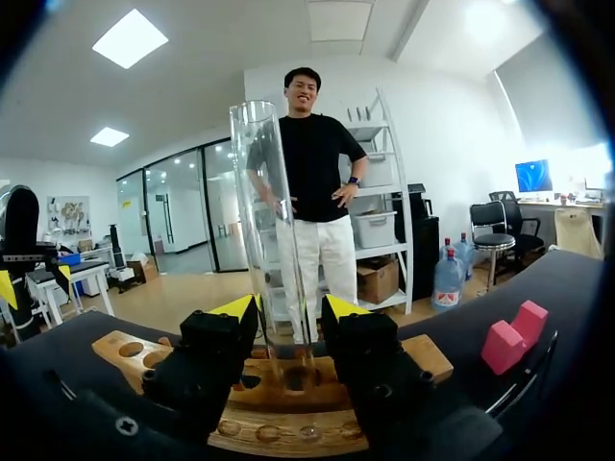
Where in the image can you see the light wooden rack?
(126,351)

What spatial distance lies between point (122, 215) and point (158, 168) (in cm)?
151.9

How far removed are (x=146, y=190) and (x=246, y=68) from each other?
3303 mm

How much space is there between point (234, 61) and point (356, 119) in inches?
59.53

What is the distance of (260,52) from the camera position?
1.513 m

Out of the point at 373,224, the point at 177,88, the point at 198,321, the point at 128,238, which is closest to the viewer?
the point at 198,321

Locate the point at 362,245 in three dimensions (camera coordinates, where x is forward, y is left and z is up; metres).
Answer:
(1.335, -0.460, -0.147)

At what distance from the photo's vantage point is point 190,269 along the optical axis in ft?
11.725

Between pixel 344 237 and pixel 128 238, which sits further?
pixel 128 238

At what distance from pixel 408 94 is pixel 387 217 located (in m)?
1.453

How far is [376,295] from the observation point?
1.308 metres

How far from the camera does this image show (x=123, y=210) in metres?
3.494

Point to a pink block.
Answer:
(514, 336)

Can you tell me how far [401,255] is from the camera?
1.464m

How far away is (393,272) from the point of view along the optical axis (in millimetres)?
1381

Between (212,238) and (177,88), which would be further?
(212,238)

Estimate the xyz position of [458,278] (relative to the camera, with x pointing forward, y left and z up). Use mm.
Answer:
(1069, -1171, -389)

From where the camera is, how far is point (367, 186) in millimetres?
1300

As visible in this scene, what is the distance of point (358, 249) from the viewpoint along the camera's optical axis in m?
1.323
